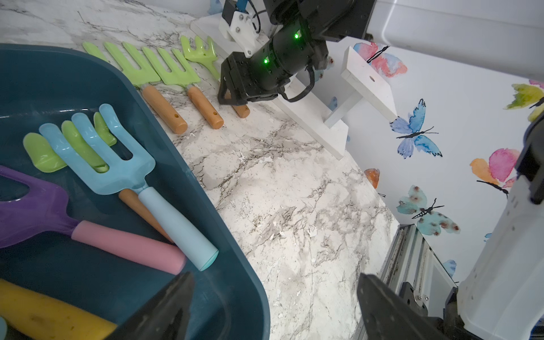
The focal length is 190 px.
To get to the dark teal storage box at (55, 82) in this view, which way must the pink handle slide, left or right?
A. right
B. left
B. left
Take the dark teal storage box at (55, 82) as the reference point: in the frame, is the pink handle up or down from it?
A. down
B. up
A. down
